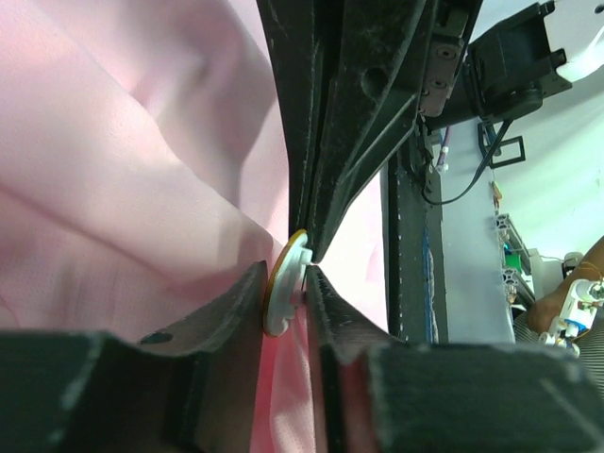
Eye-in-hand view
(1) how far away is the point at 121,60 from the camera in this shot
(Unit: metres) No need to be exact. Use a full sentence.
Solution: The distance from the camera to the point at 121,60 is 0.14 m.
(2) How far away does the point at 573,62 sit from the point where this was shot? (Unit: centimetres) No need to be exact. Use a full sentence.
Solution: In camera coordinates, the point at 573,62 has a depth of 31 cm.
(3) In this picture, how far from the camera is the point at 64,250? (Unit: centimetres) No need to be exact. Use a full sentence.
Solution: The distance from the camera to the point at 64,250 is 11 cm.
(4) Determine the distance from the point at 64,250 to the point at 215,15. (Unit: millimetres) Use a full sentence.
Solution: From the point at 64,250 to the point at 215,15 it is 136 mm.
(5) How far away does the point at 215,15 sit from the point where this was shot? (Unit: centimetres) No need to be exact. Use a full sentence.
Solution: The point at 215,15 lies at roughly 18 cm from the camera.
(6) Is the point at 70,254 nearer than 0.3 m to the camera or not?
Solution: yes
